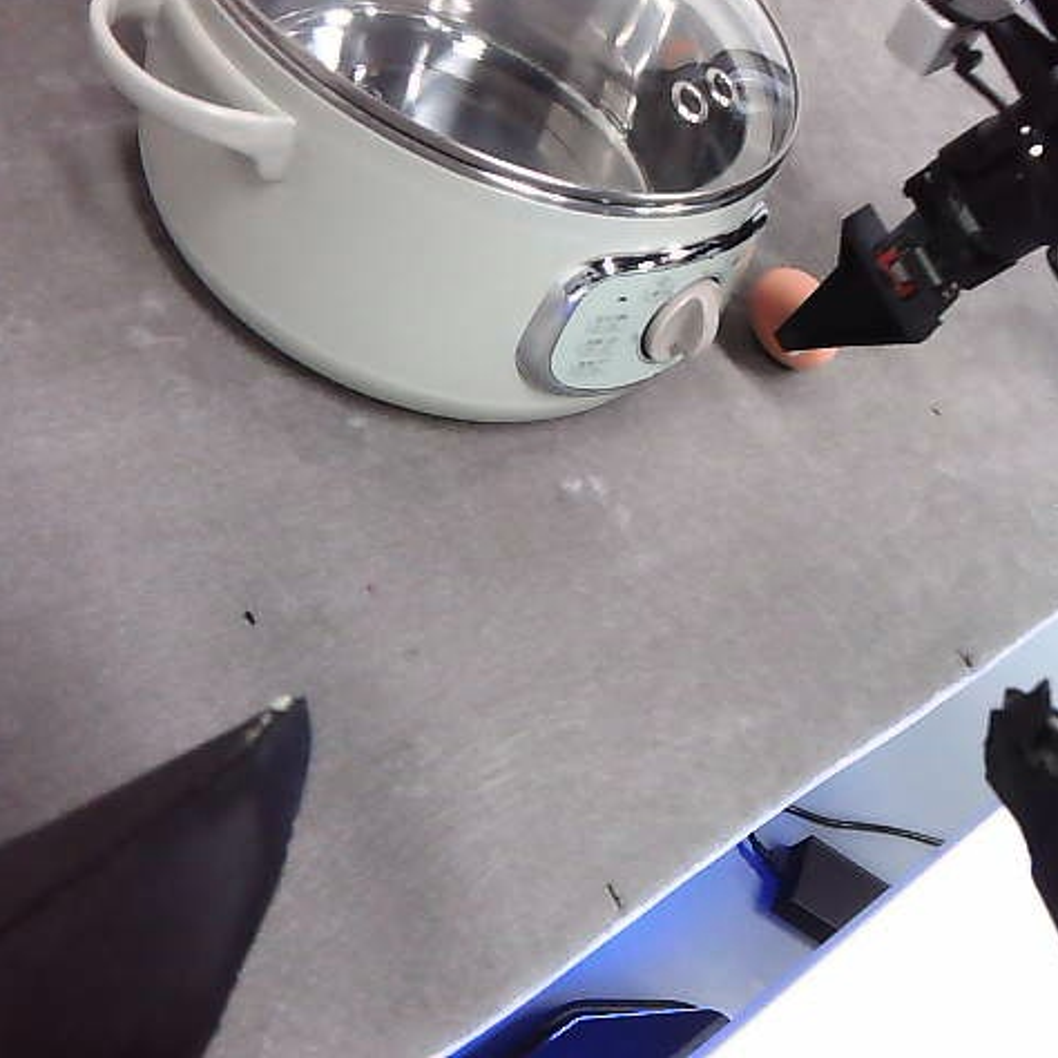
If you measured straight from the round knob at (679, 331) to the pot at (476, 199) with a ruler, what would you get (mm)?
I get 103 millimeters.

